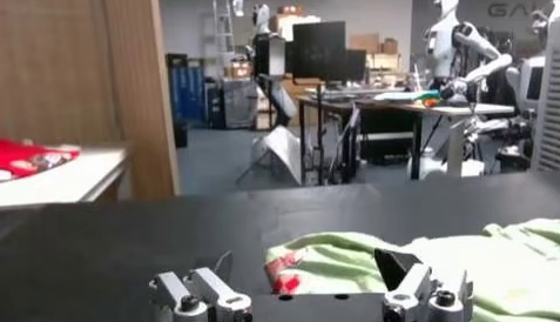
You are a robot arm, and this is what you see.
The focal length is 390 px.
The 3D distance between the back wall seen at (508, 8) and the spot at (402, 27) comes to 2.06 m.
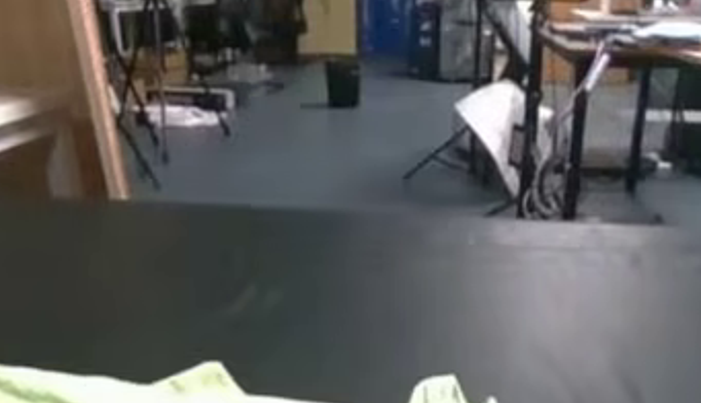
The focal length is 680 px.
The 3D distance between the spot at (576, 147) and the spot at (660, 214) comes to 0.99 m.
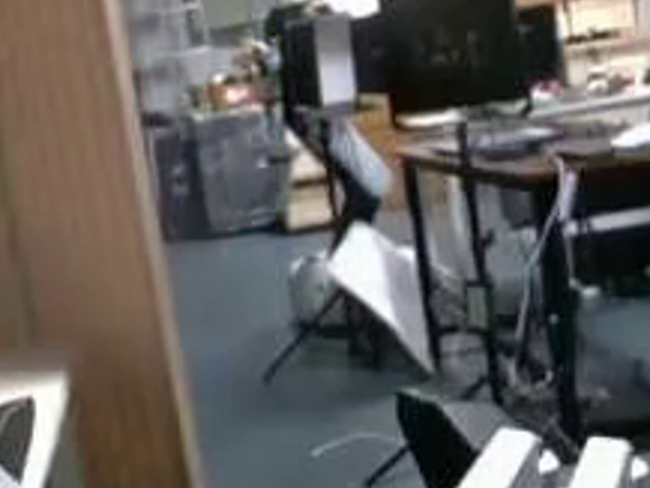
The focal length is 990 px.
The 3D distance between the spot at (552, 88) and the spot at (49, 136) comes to 3.23 m.
